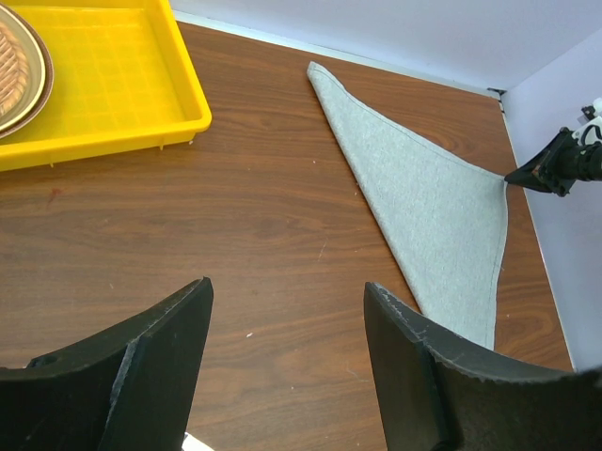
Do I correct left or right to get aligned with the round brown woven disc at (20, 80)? left
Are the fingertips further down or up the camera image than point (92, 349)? up
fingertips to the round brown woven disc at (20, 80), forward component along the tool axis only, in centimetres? 30.9 cm
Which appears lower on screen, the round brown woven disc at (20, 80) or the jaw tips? the jaw tips
